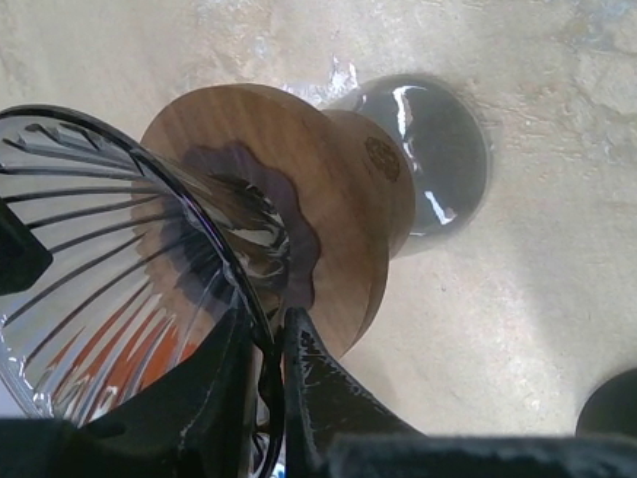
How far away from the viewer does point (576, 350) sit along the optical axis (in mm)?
282

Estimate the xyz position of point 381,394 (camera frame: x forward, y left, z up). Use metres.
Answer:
(0.352, -0.038, -0.095)

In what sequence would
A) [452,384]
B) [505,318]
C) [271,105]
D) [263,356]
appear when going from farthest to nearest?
[452,384] > [505,318] > [271,105] > [263,356]

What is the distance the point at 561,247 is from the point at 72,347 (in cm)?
21.7

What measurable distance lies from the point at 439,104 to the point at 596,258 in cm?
10.4

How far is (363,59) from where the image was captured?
0.968ft

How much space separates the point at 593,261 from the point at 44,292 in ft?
0.761

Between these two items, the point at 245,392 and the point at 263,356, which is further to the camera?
the point at 263,356

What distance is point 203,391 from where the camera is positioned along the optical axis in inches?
3.49

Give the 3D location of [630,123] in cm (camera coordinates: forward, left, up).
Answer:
(24.2, -13.2, 4.9)

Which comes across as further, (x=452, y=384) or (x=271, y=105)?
(x=452, y=384)

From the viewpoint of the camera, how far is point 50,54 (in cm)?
42.6

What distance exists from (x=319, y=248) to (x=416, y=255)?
0.526 ft

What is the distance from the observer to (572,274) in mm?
273

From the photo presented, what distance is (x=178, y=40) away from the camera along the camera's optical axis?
1.167 feet

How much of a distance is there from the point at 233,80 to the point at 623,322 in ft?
0.811

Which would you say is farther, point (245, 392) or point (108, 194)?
point (108, 194)

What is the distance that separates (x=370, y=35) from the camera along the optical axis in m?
0.289

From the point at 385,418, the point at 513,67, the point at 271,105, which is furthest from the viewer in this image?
the point at 513,67

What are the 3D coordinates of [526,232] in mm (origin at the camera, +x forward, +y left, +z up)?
(278, -101, 3)

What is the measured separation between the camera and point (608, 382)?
275 mm

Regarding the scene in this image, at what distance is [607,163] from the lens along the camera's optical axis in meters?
0.251
